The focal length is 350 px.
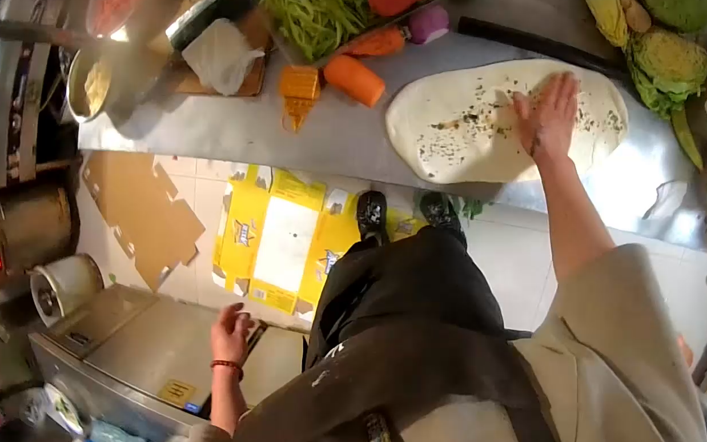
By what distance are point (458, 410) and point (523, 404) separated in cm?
4.2

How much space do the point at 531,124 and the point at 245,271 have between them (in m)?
1.48

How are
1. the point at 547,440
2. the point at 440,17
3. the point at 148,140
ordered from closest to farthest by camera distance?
the point at 547,440 < the point at 440,17 < the point at 148,140

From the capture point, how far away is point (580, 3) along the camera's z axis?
44.6cm

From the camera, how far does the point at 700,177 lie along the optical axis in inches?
18.79

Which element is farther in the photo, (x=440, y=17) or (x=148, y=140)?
(x=148, y=140)

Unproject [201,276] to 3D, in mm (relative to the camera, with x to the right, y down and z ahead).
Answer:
(-818, 274, 1738)

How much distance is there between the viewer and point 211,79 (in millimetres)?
515

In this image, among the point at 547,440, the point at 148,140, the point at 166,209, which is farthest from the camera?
the point at 166,209

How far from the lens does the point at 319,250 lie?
1554mm

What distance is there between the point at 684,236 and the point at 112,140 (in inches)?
50.58

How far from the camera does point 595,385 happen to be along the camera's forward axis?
0.545 ft

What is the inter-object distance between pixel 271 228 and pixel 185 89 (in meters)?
1.02

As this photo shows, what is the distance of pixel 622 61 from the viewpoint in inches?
17.70

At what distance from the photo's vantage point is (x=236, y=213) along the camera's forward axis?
1582 millimetres

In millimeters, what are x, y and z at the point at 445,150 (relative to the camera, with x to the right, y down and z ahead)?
(142, -112, 533)

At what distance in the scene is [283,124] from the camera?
576 millimetres

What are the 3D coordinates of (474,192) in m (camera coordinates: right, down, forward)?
(0.198, -0.049, 0.557)

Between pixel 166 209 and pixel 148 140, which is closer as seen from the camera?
pixel 148 140

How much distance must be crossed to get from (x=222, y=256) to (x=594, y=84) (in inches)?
64.93

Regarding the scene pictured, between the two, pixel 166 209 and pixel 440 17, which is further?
pixel 166 209

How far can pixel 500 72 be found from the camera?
1.618 feet

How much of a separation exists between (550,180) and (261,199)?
1299 millimetres
